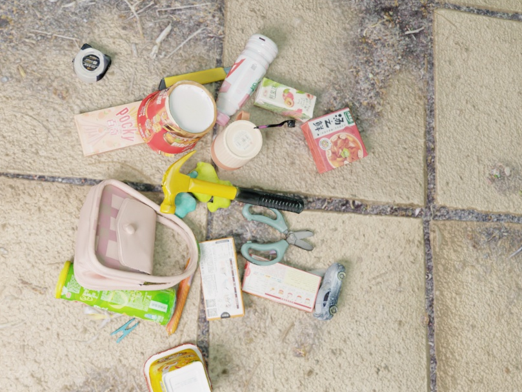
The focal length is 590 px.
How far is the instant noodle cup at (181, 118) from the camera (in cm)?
114.0
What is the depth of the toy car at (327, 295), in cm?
119.5
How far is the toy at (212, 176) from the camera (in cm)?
118.8
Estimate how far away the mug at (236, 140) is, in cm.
117.7
